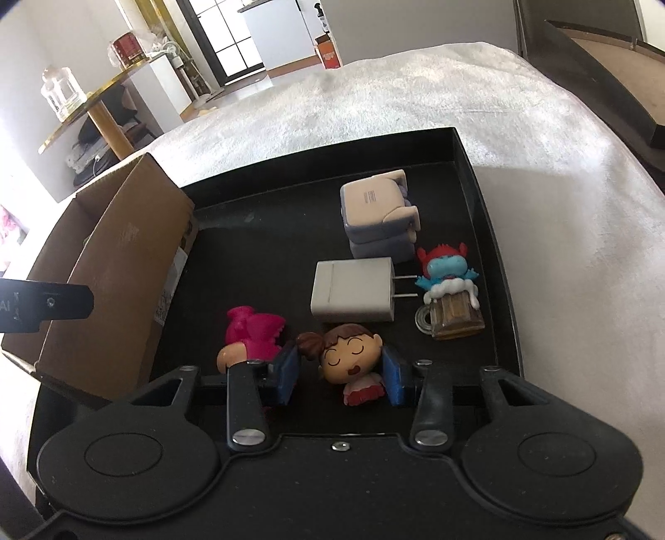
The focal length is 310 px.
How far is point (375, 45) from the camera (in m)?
1.187
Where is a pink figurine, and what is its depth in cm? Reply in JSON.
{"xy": [252, 332], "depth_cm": 17.6}
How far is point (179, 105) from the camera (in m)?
2.361
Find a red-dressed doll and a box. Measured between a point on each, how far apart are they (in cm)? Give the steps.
Red-dressed doll: pixel (347, 353), depth ≈ 13.3 cm
Box: pixel (123, 235), depth ≈ 18.8 cm
Offset across the image ≈ 17.6 cm
Depth offset = 18.8 - 13.3 = 5.5 cm
Straight-line distance = √(offset across the image² + depth offset²) = √(17.6² + 5.5²) = 18.4 cm
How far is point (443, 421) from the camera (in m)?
0.061
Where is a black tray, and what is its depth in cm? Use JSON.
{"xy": [269, 218], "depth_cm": 26.7}
